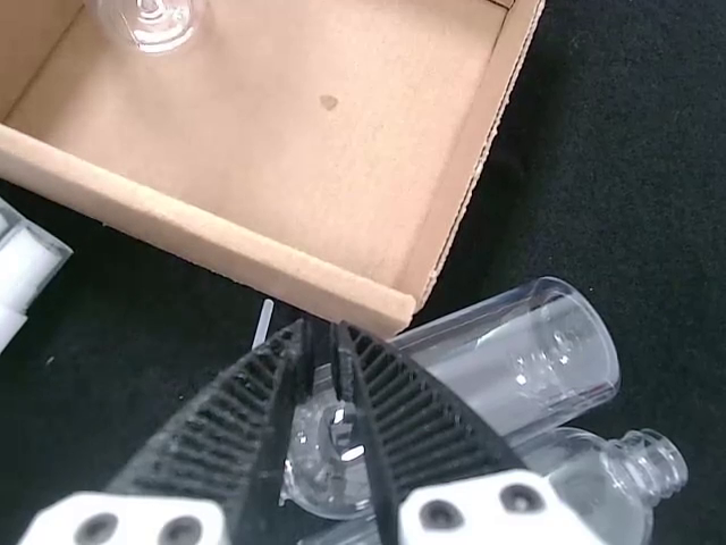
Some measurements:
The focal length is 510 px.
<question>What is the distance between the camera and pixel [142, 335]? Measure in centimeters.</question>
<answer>That's 16.7 cm.</answer>
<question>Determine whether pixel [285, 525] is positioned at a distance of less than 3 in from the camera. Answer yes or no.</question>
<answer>No.</answer>
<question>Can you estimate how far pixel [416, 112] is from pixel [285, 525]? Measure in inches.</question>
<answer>Just about 5.8 in.</answer>
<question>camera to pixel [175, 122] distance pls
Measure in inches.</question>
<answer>It's 7.3 in away.</answer>
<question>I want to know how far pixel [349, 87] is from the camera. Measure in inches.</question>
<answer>Approximately 7.6 in.</answer>
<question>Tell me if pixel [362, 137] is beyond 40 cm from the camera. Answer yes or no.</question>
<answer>No.</answer>
